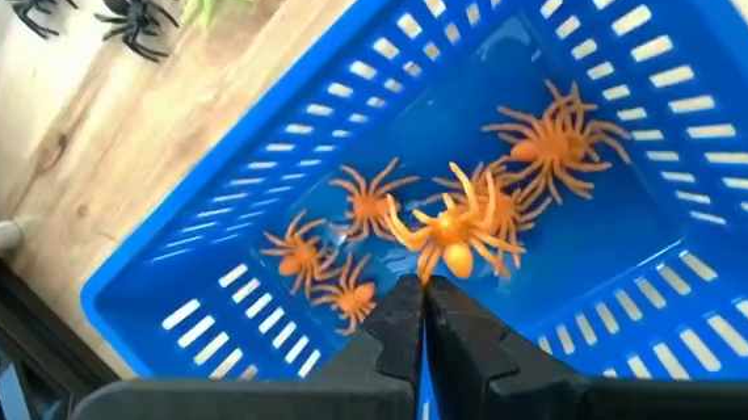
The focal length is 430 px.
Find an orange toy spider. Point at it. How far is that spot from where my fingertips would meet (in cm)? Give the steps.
Where the fingertips would meet: at (426, 297), depth ≈ 11.0 cm
Orange toy spider: at (298, 251), depth ≈ 15.1 cm
Forward = object depth − fingertip depth = 15.1 − 11.0 = 4.1 cm
Right of the fingertips ≈ -4.2 cm
Down from the fingertips ≈ -0.9 cm
Distance = √(forward² + right² + down²) = √(4.1² + (-4.2)² + (-0.9)²) = 5.9 cm
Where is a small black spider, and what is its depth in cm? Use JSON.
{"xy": [131, 8], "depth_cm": 14.6}
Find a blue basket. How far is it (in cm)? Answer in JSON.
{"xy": [654, 290], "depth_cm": 12.2}
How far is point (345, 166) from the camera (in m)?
0.140
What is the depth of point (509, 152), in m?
0.129
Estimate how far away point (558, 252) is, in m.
0.134
